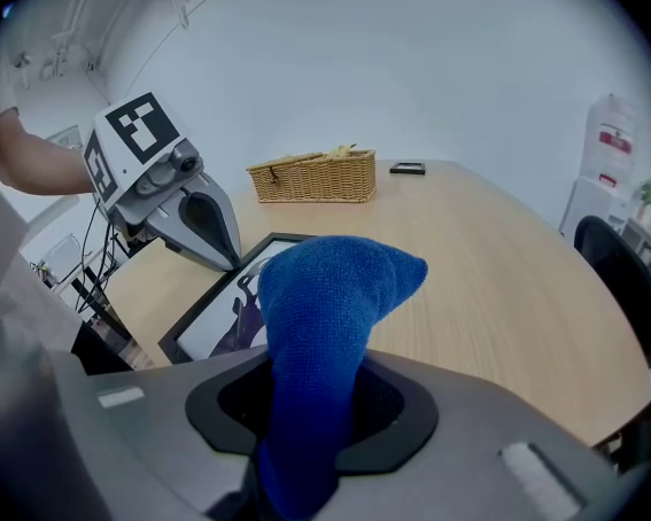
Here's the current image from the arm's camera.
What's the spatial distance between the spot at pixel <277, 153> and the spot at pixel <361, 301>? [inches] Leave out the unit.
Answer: 43.0
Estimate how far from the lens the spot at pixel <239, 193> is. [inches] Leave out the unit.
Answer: 25.0
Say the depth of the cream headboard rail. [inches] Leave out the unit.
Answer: Not in this picture
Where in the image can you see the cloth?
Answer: <333, 308>
